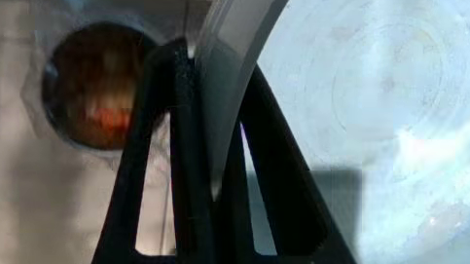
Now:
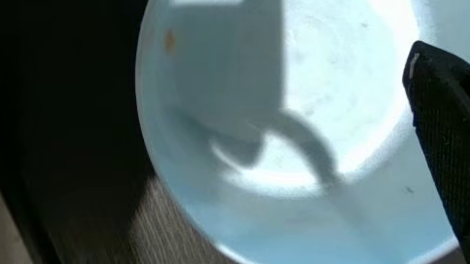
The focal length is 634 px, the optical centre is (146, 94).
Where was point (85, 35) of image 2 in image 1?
out of view
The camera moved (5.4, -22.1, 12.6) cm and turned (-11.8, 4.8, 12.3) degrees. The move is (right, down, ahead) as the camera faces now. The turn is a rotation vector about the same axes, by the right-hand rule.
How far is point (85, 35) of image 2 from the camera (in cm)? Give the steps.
In image 1: out of view, so can't triangulate
Estimated depth ≈ 20.8 cm
